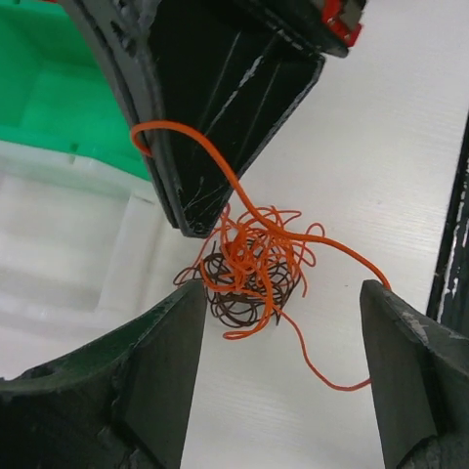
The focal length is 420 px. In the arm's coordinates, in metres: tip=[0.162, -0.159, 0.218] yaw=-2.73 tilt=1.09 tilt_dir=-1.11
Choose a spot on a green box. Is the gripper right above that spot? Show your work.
Green box: at (25, 95)
Spot straight below the gripper: (310, 309)
Error right in the image ≈ -0.266 m
Error up in the image ≈ 0.203 m
Image right, in the arm's axes = (cos(yaw), sin(yaw)) = (cos(-2.73), sin(-2.73)) = (-0.916, -0.400)
Image up, in the arm's axes = (-sin(yaw), cos(yaw)) = (0.400, -0.916)
Move = error right × image right + error up × image up = -0.266 × (-0.916, -0.400) + 0.203 × (0.400, -0.916) = (0.325, -0.080) m
New position = tip + move = (0.162, -0.159) + (0.325, -0.080) = (0.487, -0.239) m
Distance to move = √(0.325² + (-0.080)²) = 0.335 m
Lined up (within 0.02 m)? 0.335 ≥ 0.02, so no
